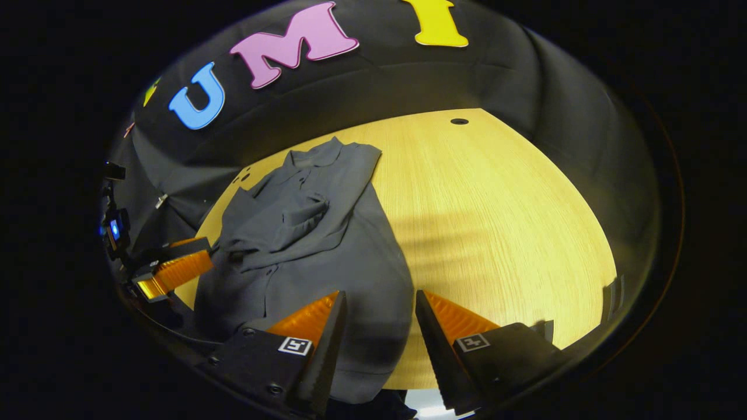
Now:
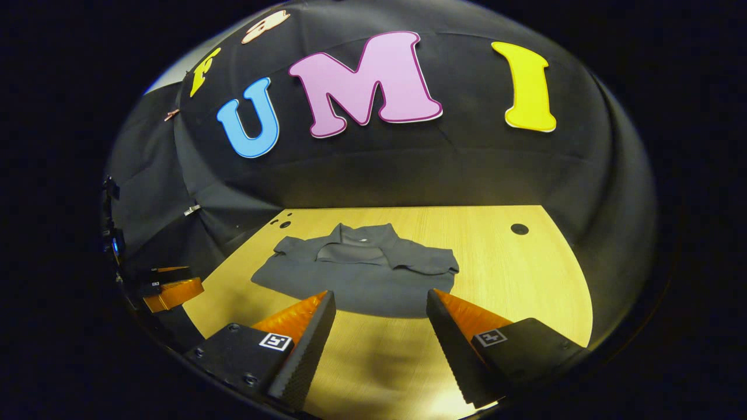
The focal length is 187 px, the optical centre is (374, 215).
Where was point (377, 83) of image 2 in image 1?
[302, 38]
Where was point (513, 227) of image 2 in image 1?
[453, 121]
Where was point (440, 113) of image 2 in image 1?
[357, 44]
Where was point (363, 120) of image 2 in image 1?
[294, 64]
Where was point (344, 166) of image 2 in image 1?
[285, 106]
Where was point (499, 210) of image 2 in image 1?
[438, 114]
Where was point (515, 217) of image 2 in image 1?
[454, 116]
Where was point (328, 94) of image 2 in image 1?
[263, 56]
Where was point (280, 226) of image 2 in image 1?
[241, 180]
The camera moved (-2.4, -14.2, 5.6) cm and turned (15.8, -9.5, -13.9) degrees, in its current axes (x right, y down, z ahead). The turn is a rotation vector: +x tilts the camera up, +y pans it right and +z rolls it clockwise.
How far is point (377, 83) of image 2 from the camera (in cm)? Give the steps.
Match in image 1: (302, 38)
Lens distortion: too large to triangulate
Estimated depth ≈ 33.2 cm
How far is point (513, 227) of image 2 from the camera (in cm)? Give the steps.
Match in image 1: (453, 121)
Lens distortion: too large to triangulate
Estimated depth ≈ 40.5 cm
